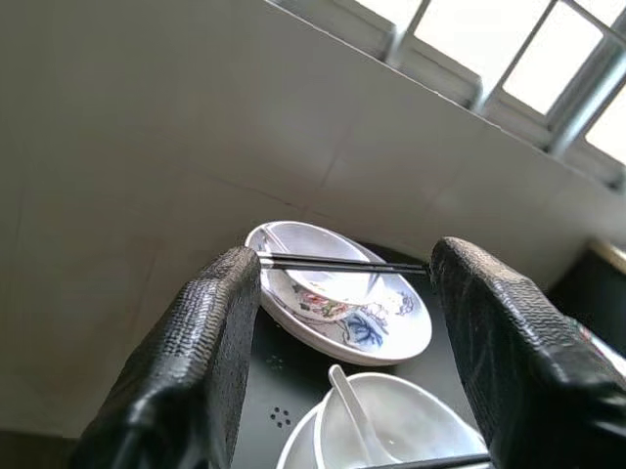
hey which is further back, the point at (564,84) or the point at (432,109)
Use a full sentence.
Of the point at (564,84) and the point at (432,109), the more distant from the viewpoint is the point at (564,84).
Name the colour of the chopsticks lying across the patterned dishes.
The chopsticks are black.
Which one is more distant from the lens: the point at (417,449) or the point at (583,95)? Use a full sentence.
Of the point at (417,449) and the point at (583,95), the more remote from the camera is the point at (583,95).
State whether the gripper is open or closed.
The gripper is open.
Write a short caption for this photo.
Stacked dishes beside a tiled wall
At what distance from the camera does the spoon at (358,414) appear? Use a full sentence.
From the lens, the spoon at (358,414) is about 0.253 m away.
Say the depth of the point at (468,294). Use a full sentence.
The range from the camera to the point at (468,294) is 0.079 m.
